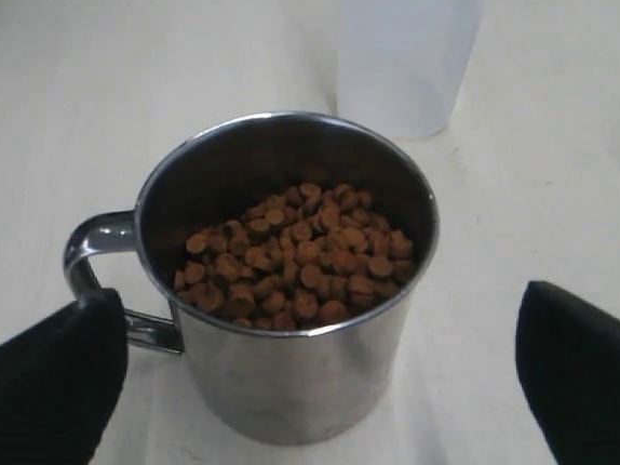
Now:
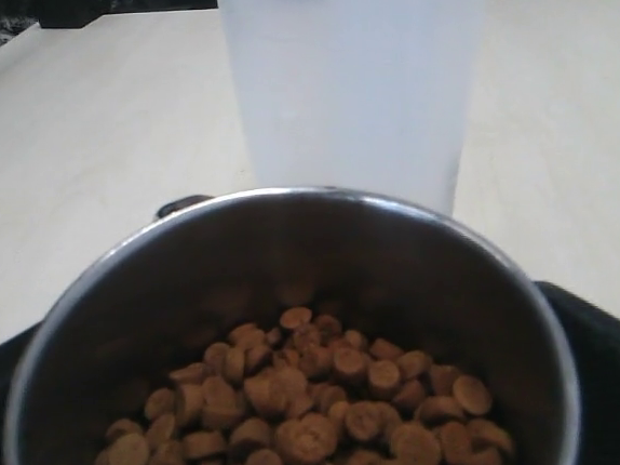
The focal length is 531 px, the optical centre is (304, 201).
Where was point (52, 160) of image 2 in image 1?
[98, 41]
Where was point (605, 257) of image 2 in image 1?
[536, 86]
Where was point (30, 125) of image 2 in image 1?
[53, 11]
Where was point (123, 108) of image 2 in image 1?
out of view
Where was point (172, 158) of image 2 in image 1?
[204, 35]
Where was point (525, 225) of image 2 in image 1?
[484, 70]
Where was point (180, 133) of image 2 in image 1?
[199, 14]
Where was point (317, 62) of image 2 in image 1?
out of view
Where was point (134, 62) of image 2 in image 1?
out of view
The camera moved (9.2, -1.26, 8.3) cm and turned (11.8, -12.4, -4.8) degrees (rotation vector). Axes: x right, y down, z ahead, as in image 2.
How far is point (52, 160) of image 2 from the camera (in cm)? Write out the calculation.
Same point in image 1: (98, 41)
Lens distortion: small
Corrected for the turn = (98, 41) rotated by (-11.8, 12.4, 4.8) degrees = (236, 150)
Disparity in x = 236 - 52 = 184 px
Pixels from centre = 236 - 304 = -68 px
Depth = (focal length * move right - pixels from centre * move ahead) / disparity = (531 * 9.2 - (-68) * 8.3) / 184 = (4885.2 - (-564.4)) / 184 = 5449.6 / 184 = 29.6 cm
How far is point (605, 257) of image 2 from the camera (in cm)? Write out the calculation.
Same point in image 1: (536, 86)
Lens distortion: small
Corrected for the turn = (536, 86) rotated by (-11.8, 12.4, 4.8) degrees = (688, 217)
Disparity in x = 688 - 605 = 83 px
Pixels from centre = 688 - 304 = 384 px
Depth = (focal length * move right - pixels from centre * move ahead) / disparity = (531 * 9.2 - 384 * 8.3) / 83 = (4885.2 - 3187.2) / 83 = 1698 / 83 = 20.5 cm
